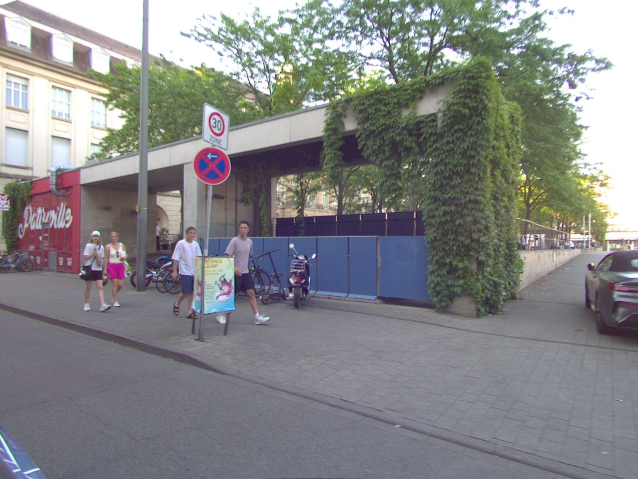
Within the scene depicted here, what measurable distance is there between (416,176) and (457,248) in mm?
1763

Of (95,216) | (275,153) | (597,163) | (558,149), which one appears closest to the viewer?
(275,153)

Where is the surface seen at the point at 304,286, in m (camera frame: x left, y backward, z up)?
(0.32, -8.78, -1.00)

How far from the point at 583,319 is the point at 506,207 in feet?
8.59

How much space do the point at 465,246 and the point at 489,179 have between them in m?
1.42

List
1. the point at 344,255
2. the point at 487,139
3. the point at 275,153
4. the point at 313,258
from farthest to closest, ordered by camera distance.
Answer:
1. the point at 275,153
2. the point at 313,258
3. the point at 344,255
4. the point at 487,139

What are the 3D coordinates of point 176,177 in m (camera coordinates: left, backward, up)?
(6.68, -18.57, 2.82)

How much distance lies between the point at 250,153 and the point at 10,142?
33004 millimetres

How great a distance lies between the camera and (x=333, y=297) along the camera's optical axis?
1009 centimetres

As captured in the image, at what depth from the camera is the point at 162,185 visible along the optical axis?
68.3 ft

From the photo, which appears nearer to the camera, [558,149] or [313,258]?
[313,258]

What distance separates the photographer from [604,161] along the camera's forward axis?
36534mm

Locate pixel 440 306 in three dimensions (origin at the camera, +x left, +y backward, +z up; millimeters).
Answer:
(-2715, -8973, -1470)

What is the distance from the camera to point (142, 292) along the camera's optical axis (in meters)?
11.8

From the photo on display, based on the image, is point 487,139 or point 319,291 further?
point 319,291

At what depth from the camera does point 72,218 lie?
19.4 metres

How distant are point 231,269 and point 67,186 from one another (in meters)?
17.8

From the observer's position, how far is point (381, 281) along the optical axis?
937 centimetres

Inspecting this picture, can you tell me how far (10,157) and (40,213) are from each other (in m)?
16.9

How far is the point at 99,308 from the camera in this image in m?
8.73

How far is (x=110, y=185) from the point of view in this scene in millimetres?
20196

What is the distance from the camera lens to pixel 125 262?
993 centimetres

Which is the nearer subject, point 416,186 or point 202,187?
point 416,186
